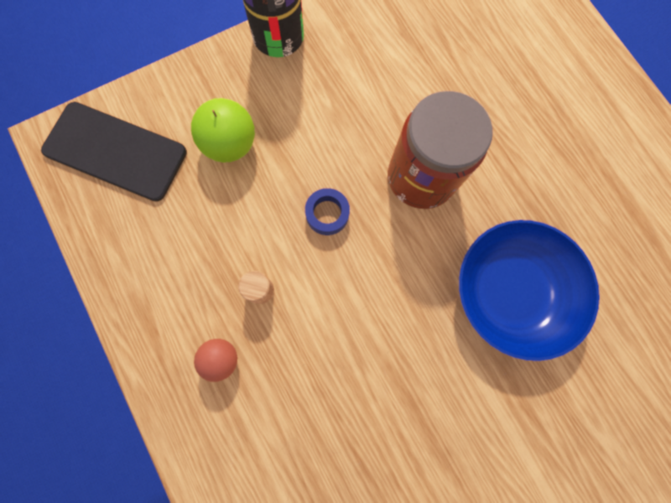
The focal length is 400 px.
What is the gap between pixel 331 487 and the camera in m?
0.411

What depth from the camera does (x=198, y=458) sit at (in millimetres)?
414

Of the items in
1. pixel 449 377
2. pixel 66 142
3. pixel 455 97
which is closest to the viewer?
pixel 455 97

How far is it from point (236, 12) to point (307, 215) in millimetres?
1468

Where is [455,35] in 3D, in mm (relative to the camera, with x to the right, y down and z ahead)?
(154, -277, 519)

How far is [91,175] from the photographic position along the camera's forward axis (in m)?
0.464

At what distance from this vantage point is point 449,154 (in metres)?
0.359

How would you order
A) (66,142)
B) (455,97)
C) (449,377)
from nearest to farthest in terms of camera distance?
(455,97) → (449,377) → (66,142)

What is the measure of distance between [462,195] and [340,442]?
30.5 centimetres

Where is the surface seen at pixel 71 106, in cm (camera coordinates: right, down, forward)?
(-31.2, -17.2, 47.9)

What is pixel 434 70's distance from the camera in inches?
20.01

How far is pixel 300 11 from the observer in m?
0.459

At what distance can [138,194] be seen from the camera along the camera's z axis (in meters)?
0.462

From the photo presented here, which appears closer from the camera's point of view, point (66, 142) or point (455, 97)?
point (455, 97)

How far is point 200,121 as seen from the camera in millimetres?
423

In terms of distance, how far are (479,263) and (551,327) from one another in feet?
0.330

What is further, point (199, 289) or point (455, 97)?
point (199, 289)

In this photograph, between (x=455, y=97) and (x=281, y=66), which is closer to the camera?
(x=455, y=97)

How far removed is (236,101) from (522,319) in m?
0.419

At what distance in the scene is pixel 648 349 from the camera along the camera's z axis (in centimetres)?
44.5

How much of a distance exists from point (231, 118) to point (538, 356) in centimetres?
39.7

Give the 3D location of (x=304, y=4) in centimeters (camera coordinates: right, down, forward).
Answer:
(-4.1, -31.9, 52.3)

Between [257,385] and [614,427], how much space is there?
0.381m
